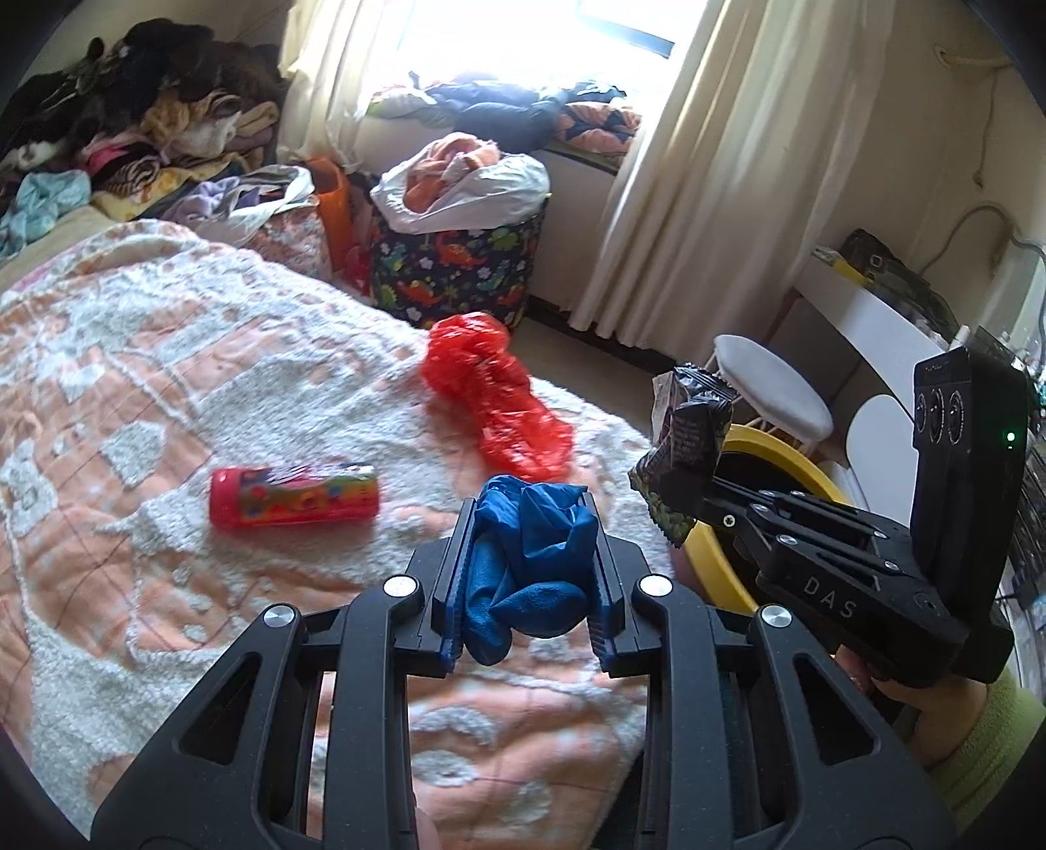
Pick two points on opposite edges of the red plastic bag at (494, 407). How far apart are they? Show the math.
Real size ≈ 5.8 cm
Edges: (464, 428), (530, 383)
Size in pixels = √((530 - 464)² + (428 - 383)²) = 80 px
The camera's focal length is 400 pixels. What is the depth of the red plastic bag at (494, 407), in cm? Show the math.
Distance = focal length · real size / size in pixels = 400 · 5.8 / 80 = 29.0 cm
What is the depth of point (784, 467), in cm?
37.7
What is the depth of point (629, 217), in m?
1.076
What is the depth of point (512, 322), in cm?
128.1
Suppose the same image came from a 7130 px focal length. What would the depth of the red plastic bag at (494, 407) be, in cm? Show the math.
Distance = focal length · real size / size in pixels = 7130 · 5.8 / 80 = 516.9 cm
